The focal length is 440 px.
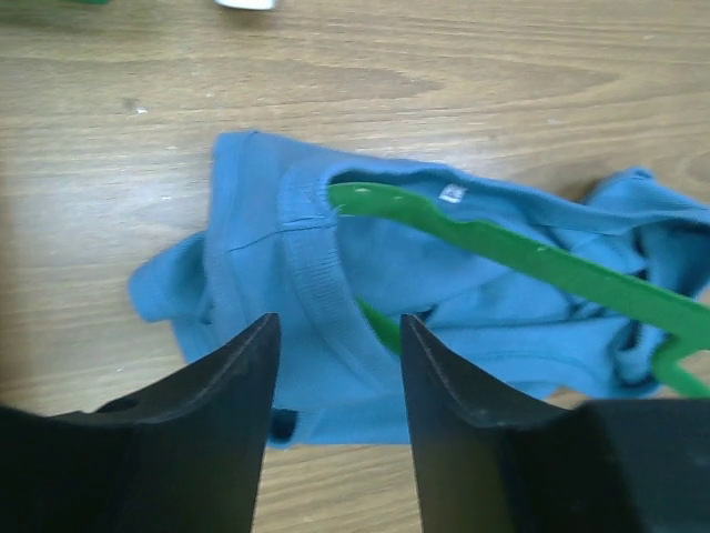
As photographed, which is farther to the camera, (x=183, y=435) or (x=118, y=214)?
(x=118, y=214)

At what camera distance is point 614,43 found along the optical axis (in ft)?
0.97

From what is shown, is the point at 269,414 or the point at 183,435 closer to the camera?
the point at 183,435

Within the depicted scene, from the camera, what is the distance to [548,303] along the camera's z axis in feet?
0.85

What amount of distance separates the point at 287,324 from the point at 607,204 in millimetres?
217

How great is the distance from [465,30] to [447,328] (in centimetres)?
18.5

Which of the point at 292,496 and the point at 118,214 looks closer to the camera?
the point at 118,214

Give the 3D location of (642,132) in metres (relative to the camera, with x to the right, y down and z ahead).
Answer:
(0.204, -0.100, 0.308)

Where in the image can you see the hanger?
(521,250)

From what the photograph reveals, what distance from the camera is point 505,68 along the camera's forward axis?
0.28 m

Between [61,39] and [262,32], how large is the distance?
0.330 feet

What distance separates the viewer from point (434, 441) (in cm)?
8.5

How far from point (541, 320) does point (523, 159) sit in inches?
4.20

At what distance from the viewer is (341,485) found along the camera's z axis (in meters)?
0.27

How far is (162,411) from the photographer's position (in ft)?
0.23

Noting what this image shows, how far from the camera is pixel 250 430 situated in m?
0.11

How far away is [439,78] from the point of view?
0.27 m

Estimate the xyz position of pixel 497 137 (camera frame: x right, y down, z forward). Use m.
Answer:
(0.091, -0.087, 0.280)
